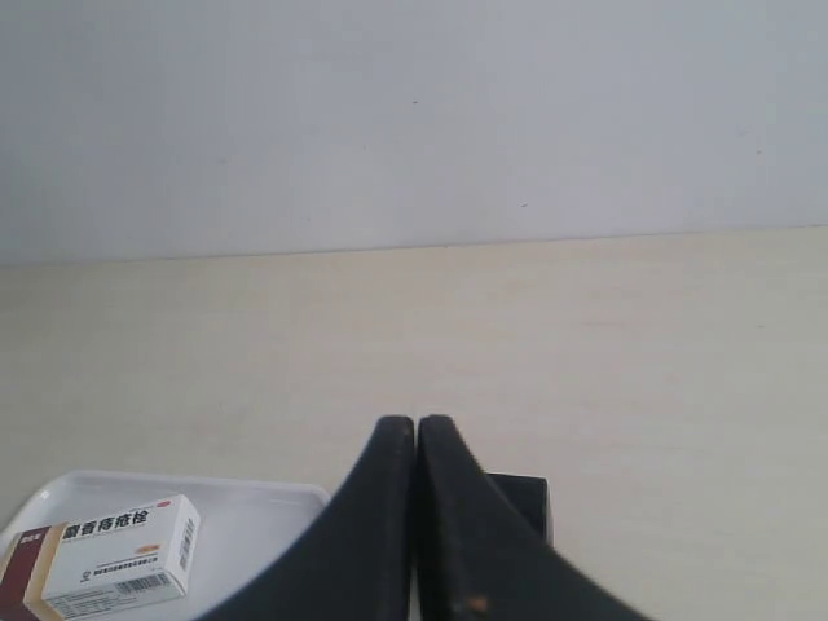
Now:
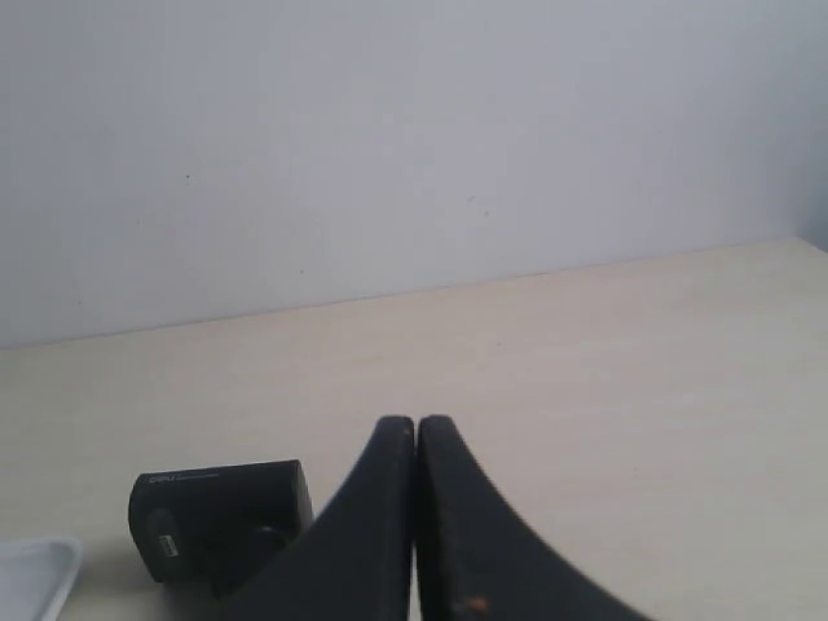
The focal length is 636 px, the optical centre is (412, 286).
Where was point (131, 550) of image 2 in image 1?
hidden
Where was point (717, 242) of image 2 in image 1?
out of view
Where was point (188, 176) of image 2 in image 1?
[421, 102]
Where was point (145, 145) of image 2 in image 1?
[380, 69]
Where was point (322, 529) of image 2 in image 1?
on the gripper
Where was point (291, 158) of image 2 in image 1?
[534, 84]
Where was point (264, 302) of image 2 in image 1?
[486, 231]
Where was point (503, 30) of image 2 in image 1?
out of view
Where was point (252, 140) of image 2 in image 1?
[493, 63]
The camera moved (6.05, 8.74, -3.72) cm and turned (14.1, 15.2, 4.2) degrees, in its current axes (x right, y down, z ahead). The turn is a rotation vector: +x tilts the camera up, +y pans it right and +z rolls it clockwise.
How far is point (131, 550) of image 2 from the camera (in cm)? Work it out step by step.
Same point in image 1: hidden, so can't triangulate
Depth by eye ≈ 40.0 cm
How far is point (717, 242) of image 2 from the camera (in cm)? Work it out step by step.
Same point in image 1: out of view, so can't triangulate
Depth by eye ≈ 67.9 cm
